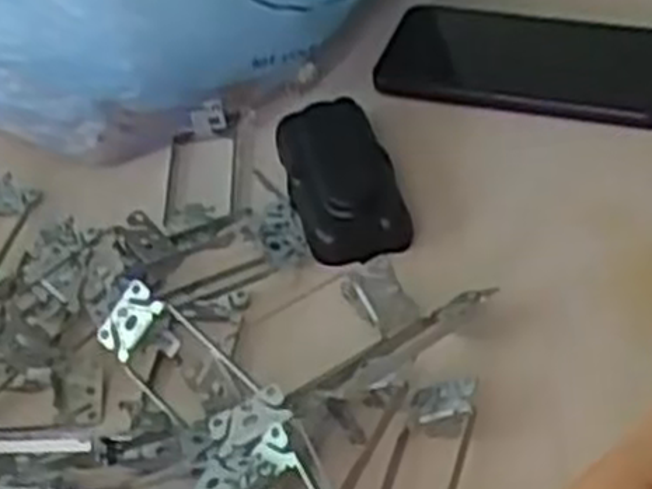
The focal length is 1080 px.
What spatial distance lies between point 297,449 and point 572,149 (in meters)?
0.24

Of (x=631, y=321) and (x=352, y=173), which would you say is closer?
(x=631, y=321)

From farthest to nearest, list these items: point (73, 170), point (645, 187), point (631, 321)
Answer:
point (73, 170) > point (645, 187) > point (631, 321)

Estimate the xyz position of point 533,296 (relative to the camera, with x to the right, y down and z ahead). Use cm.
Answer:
(9.4, 2.3, 48.5)

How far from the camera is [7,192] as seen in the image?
0.58 m

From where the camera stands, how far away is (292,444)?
41.9 cm

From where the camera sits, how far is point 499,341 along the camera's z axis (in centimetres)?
47.1

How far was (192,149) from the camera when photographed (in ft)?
2.02

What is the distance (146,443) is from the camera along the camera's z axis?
0.46 meters

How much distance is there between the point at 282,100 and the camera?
2.045ft

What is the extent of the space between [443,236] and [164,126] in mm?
176

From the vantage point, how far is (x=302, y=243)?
538 millimetres

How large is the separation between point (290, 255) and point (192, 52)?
12.9 centimetres

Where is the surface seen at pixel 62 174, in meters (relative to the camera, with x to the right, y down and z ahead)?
(-0.144, -0.038, 0.609)

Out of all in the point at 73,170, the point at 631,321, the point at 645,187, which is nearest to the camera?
the point at 631,321

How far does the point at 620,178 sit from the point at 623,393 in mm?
126

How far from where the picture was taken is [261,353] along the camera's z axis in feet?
1.62

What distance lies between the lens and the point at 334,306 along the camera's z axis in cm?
49.1

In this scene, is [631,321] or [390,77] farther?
[390,77]

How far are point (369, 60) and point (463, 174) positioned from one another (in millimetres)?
124

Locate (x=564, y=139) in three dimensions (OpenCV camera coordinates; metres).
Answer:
(0.125, -0.055, 0.569)

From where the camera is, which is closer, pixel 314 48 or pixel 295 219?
pixel 295 219

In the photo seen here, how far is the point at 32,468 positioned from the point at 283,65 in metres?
0.27
